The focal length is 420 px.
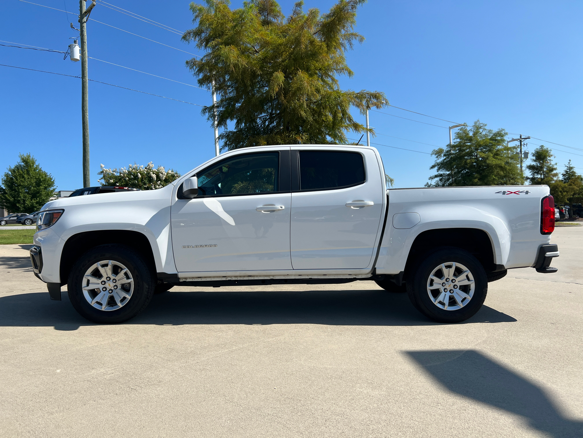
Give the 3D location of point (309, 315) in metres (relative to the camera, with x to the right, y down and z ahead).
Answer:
(0.23, 1.21, 5.32)

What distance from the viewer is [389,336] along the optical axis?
14.6 feet

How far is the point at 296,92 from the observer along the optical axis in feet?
30.1

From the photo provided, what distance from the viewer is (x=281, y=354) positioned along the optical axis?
3.89 m

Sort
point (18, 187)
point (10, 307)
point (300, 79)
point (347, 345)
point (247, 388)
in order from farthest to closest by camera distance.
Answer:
point (18, 187) → point (300, 79) → point (10, 307) → point (347, 345) → point (247, 388)

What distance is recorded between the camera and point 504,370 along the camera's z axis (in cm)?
351

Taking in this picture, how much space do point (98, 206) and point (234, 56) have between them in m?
5.53

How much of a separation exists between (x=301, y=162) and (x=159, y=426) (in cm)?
334

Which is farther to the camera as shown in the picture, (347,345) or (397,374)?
(347,345)

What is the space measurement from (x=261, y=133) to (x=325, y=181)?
5.59 m

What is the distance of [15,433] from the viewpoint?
101 inches

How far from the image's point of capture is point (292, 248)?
4.88 m

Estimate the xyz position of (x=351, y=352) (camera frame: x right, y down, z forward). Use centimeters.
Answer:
(56, 124, 395)

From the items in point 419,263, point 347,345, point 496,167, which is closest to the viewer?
point 347,345

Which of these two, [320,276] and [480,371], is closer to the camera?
[480,371]

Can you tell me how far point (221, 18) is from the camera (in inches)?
390

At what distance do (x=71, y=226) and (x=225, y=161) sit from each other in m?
1.89

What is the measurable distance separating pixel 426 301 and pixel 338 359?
1.60 metres

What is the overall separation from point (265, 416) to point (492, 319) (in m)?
3.58

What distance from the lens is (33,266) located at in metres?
5.09

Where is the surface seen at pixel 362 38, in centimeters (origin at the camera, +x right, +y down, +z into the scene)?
(176, -445, 1048)

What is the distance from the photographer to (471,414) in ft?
9.05

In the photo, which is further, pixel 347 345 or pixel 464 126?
pixel 464 126
